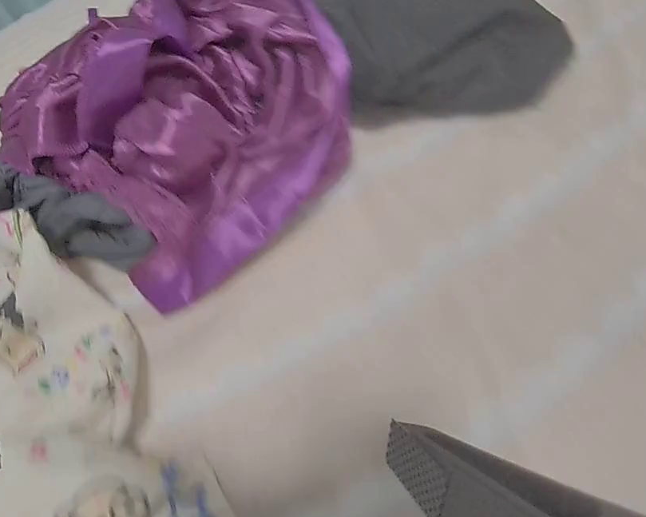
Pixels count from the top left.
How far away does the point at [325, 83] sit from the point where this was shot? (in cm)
21.8 centimetres
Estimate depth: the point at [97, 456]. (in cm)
14.2 centimetres
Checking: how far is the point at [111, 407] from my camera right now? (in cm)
17.5 centimetres
